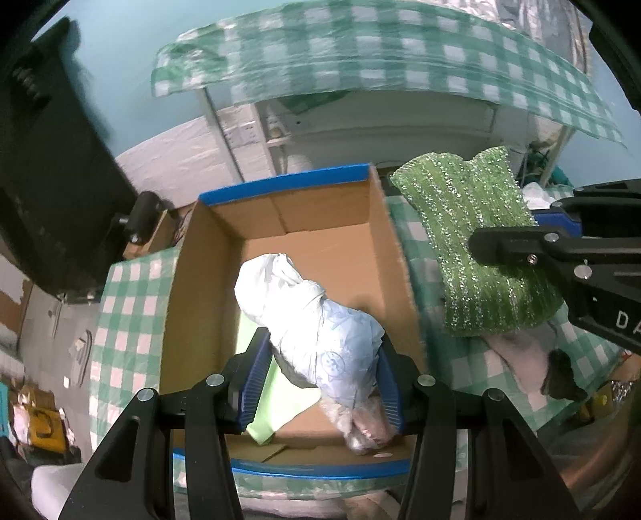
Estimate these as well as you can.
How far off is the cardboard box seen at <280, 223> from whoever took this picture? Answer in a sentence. The camera depth at the cardboard box seen at <280, 223> is 34.7 cm.
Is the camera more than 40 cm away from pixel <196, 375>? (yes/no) no
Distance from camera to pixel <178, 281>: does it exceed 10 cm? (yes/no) yes
